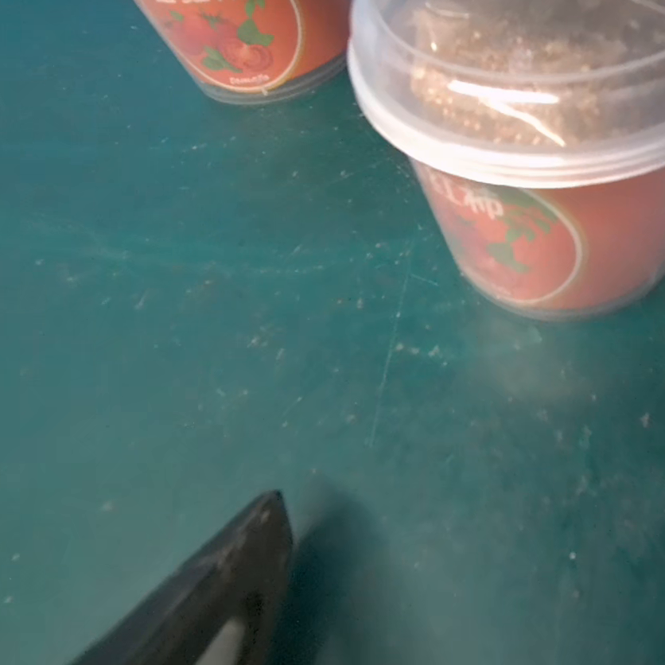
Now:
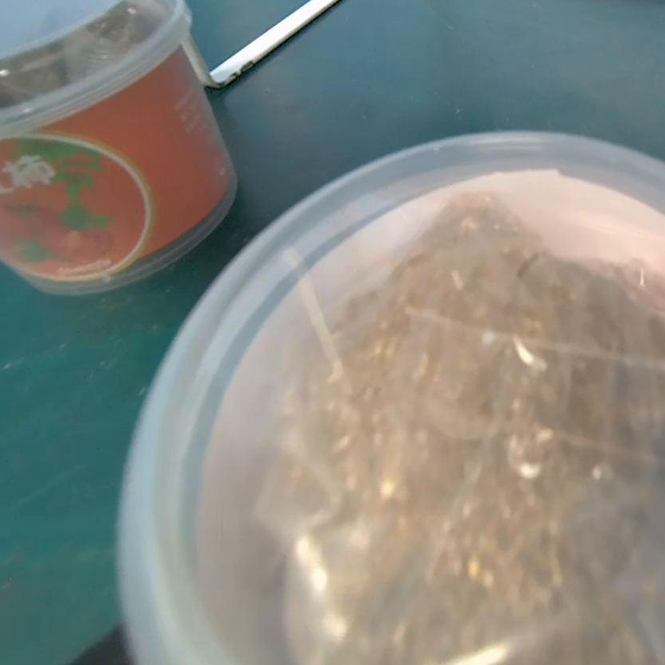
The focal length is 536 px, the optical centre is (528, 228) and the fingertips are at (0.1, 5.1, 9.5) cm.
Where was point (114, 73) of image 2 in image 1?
out of view
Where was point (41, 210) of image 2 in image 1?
[225, 22]
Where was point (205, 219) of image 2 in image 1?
[338, 57]
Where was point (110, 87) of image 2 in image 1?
out of view
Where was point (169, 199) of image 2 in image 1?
[315, 30]
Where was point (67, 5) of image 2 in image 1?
out of view
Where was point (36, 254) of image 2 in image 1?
[217, 63]
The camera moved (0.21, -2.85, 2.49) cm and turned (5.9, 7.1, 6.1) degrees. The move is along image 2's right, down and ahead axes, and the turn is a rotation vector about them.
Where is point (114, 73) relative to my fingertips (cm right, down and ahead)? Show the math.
In image 1: out of view, so can't triangulate
Depth by eye ≈ 13.1 cm
Right of the camera ≈ -10.1 cm
Down from the camera ≈ -3.5 cm
Offset = (right, down, depth) - fingertips = (-10.1, -3.5, 13.1) - (0.1, 5.1, 9.5) = (-10.2, -8.6, 3.6) cm
Between the fingers? no
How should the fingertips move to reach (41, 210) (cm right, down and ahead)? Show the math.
In image 1: (225, 22)
Lens distortion: small, but non-square pixels can throw off triangulation
Depth by eye ≈ 13.7 cm
Right of the camera = (x - centre x) · depth / focal length = (41 - 528) · 13.7 / 536 = -12.4 cm
Down from the camera = (y - centre y) · depth / focal length = (210 - 228) · 13.7 / 536 = -0.5 cm
Offset = (right, down, depth) - fingertips = (-12.4, -0.5, 13.7) - (0.1, 5.1, 9.5) = (-12.5, -5.6, 4.2) cm
Between the fingers? no
